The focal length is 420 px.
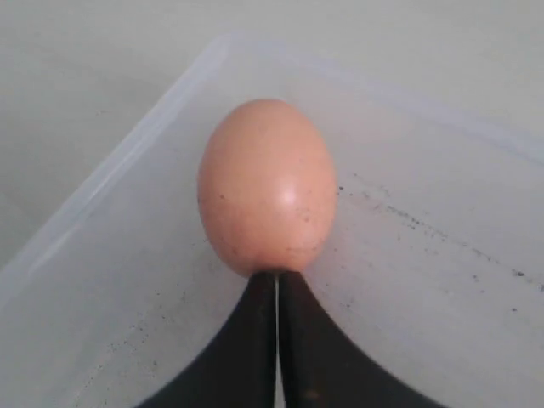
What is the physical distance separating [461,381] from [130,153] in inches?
6.33

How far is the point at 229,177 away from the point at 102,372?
9.2 cm

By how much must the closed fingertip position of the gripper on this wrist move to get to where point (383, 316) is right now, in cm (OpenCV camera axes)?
(3.6, 0.9, 1.9)

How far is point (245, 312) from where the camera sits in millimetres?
93

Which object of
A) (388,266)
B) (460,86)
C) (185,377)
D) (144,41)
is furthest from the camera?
(144,41)

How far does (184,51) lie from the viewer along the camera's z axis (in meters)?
0.223

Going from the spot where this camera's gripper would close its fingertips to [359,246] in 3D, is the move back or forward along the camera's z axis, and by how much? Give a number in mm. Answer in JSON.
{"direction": "forward", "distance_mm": 32}

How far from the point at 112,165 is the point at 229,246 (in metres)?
0.103

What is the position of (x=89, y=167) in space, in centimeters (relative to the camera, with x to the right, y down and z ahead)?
(-8.6, -1.0, 20.0)

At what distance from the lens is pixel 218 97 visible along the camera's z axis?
0.202m

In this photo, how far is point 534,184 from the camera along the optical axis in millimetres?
149

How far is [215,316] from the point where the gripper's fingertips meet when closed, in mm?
41

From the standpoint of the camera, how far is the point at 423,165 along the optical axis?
0.531ft

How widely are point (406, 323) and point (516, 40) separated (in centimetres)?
12.9

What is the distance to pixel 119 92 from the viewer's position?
8.64 inches

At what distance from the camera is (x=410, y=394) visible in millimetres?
63

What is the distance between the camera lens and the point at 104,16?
0.252 meters

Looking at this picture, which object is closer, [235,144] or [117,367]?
[235,144]

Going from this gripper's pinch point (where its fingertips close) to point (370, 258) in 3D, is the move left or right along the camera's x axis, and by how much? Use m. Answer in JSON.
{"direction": "right", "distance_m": 0.034}

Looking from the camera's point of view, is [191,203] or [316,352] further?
[191,203]

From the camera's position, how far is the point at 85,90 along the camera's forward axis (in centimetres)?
22.6

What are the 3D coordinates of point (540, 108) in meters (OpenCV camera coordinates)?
(0.103, -0.030, 0.162)

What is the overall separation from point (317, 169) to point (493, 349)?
0.077 metres

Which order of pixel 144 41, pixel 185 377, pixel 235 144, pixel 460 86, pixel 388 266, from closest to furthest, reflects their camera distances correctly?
1. pixel 185 377
2. pixel 235 144
3. pixel 388 266
4. pixel 460 86
5. pixel 144 41

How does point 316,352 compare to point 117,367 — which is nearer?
point 316,352

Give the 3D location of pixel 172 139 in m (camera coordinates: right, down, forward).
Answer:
(-0.046, -0.022, 0.197)

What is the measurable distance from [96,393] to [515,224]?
157 millimetres
